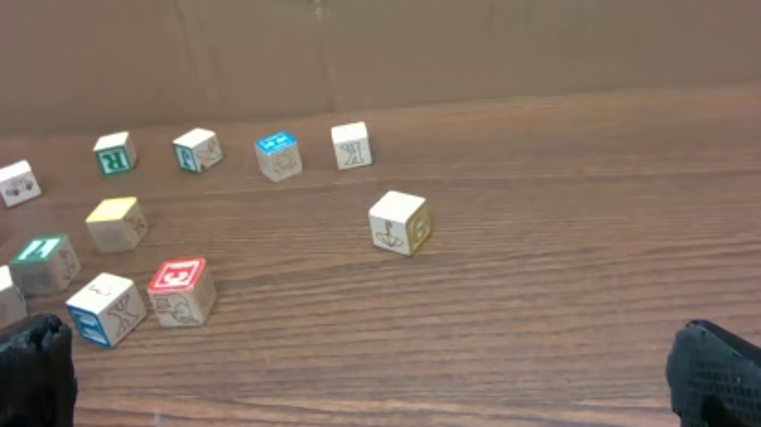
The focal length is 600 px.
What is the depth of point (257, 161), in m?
0.573
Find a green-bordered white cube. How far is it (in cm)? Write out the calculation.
Position in the image: (45, 267)
Endpoints: (31, 239), (57, 290)
Apparent size = √((57 − 31)² + (290 − 239)²) = 57 px
Physical size ≈ 4.2 cm
Distance from the camera = focal length × physical size ÷ apparent size = 600 × 4.2 ÷ 57 = 44.2 cm
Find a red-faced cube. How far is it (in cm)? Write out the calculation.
Position in the image: (183, 286)
Endpoints: (178, 261), (185, 325)
Apparent size = √((185 − 178)² + (325 − 261)²) = 64 px
Physical size ≈ 4.0 cm
Distance from the camera = focal length × physical size ÷ apparent size = 600 × 4.0 ÷ 64 = 37.5 cm
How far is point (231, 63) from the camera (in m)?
0.655
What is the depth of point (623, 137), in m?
0.513
